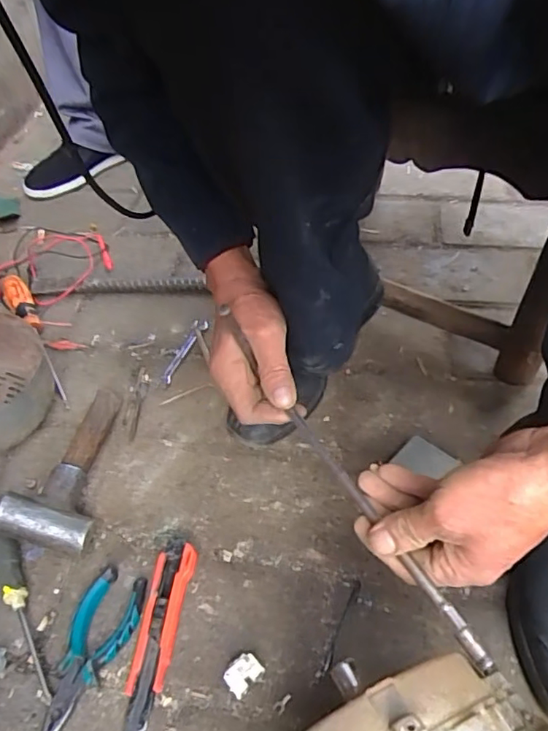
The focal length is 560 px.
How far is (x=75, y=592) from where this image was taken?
50.4 cm

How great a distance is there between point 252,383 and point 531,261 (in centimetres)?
53.7

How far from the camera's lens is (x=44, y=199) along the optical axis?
1.000 meters

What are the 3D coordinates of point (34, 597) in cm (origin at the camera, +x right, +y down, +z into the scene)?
(-22.8, 22.1, 50.1)

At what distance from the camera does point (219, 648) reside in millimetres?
465

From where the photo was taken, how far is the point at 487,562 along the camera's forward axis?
1.091ft

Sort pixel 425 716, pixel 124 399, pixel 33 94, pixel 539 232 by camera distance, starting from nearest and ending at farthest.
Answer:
pixel 425 716, pixel 124 399, pixel 539 232, pixel 33 94

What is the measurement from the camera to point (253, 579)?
0.508m

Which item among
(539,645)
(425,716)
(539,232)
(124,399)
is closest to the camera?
(425,716)

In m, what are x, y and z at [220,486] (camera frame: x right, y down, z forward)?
(-0.057, 0.128, 0.577)

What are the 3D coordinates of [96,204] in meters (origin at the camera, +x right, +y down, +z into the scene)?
(-0.314, -0.283, 0.973)

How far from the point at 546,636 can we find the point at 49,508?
1.434ft

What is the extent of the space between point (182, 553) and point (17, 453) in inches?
9.94

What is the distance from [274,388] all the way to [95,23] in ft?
0.941

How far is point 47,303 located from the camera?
0.777m

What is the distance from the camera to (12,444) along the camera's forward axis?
61.3cm

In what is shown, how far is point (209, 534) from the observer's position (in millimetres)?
540

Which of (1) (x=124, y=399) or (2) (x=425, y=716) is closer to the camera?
(2) (x=425, y=716)

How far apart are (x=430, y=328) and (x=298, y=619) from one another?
1.298 feet

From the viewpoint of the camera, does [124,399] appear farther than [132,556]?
Yes

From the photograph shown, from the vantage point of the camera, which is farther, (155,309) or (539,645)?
(155,309)

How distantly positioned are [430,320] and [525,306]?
11.0 centimetres

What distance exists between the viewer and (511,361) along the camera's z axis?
64.7 centimetres
